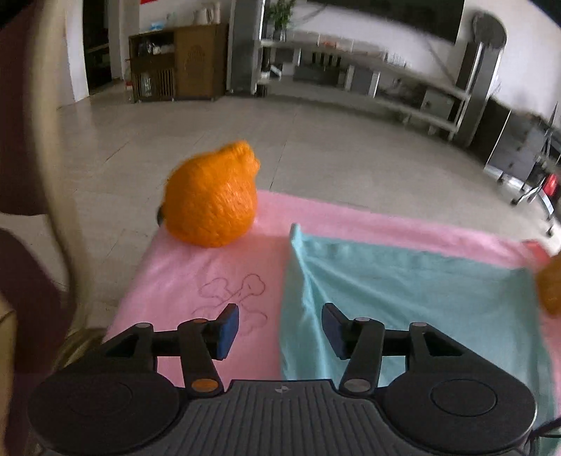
Along the camera's viewing axis, the spot at (100,232) is 794 millimeters out.
Seen from the camera, the spot at (369,156) lies at a depth of 1348 millimeters.
The spot at (309,153) is farther from the camera than the spot at (149,417) by 1230 millimeters.
Of the two, the spot at (439,356) and the spot at (272,186), the farther is the spot at (272,186).
